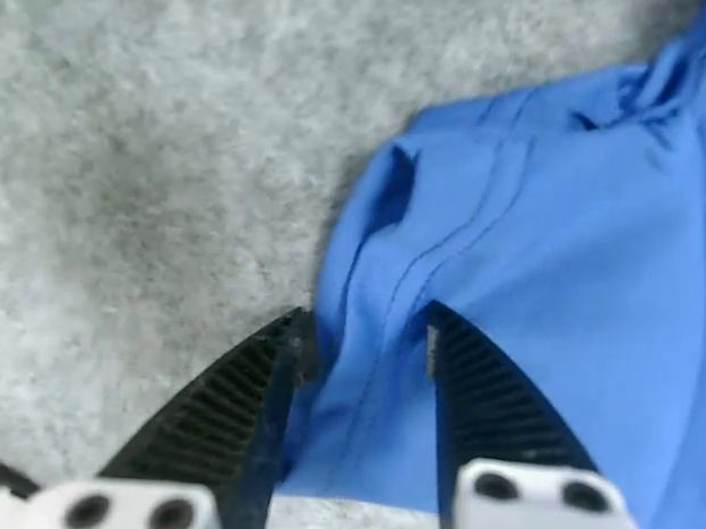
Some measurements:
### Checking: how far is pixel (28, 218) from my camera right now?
0.116 metres

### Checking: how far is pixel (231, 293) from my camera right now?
0.122 metres

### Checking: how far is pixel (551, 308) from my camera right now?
0.112 metres

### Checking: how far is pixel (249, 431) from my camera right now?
0.092 metres

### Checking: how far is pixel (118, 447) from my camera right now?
0.158 metres

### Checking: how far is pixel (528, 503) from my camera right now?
0.072 metres

